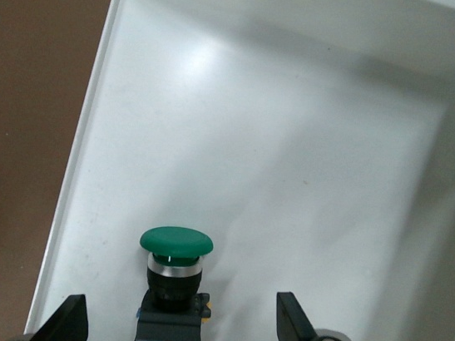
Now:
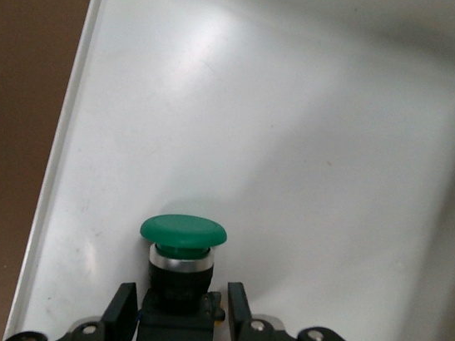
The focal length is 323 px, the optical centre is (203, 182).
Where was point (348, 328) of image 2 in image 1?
[322, 325]
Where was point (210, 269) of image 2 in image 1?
[199, 273]
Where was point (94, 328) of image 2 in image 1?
on the gripper
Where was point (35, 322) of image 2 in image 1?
hidden
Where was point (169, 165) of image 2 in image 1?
[165, 183]
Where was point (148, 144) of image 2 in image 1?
[148, 165]
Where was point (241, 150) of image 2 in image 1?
[228, 170]
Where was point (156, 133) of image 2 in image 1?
[155, 156]
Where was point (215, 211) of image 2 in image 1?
[205, 223]
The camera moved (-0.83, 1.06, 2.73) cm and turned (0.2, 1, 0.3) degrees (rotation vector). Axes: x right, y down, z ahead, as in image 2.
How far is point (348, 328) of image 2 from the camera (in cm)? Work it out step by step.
Same point in image 1: (322, 325)
Lens distortion: small
Corrected for the turn = (322, 325) rotated by (-0.2, -1, -0.3) degrees = (317, 325)
Disparity in x = 317 − 348 = -31 px
Pixels from centre = 317 − 203 = 114 px
Depth = (focal length × move right − pixels from centre × move ahead) ÷ disparity = (323 × (-0.83) − 114 × 2.73) ÷ (-31) = (-268.09 − 311.22) ÷ (-31) = -579.31 ÷ (-31) = 18.7 cm
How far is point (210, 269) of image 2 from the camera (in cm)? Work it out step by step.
Same point in image 1: (199, 273)
Lens distortion: small
Corrected for the turn = (199, 273) rotated by (-0.2, -1, -0.3) degrees = (194, 274)
Disparity in x = 194 − 210 = -16 px
Pixels from centre = 194 − 203 = -9 px
Depth = (focal length × move right − pixels from centre × move ahead) ÷ disparity = (323 × (-0.83) − (-9) × 2.73) ÷ (-16) = (-268.09 − (-24.57)) ÷ (-16) = -243.52 ÷ (-16) = 15.2 cm
